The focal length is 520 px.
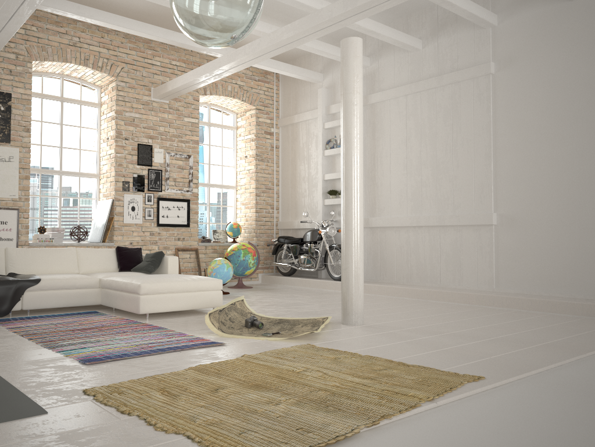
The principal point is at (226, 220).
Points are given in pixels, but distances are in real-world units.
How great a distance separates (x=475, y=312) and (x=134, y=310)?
4.26 meters

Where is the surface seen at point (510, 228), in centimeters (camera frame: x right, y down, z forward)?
(409, 11, 746)

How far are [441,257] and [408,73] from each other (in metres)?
3.17

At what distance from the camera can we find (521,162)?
736cm

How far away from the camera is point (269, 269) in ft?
36.4

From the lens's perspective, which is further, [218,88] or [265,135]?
[265,135]

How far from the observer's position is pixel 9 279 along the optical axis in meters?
5.95

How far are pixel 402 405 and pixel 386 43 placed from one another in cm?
789

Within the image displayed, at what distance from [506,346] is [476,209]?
3876 mm

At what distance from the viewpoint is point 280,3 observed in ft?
27.9

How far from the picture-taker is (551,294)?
695 cm

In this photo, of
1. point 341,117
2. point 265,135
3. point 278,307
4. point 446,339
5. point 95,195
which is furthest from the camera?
point 265,135

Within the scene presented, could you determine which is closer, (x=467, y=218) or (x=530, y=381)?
(x=530, y=381)

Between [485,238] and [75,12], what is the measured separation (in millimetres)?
6830

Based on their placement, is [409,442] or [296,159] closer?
[409,442]

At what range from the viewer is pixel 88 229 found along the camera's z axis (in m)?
9.43

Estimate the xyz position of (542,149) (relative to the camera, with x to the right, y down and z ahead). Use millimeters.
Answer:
(4364, -977, 7146)

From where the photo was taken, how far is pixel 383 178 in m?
9.21

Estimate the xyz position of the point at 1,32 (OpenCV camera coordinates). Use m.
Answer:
(-2.83, -2.37, 6.53)

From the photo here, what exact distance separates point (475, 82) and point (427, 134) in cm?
105

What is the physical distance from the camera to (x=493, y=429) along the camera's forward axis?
2535mm

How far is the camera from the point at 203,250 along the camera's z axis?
10091 mm

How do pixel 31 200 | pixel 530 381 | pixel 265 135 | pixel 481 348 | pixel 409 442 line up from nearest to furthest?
pixel 409 442 → pixel 530 381 → pixel 481 348 → pixel 31 200 → pixel 265 135
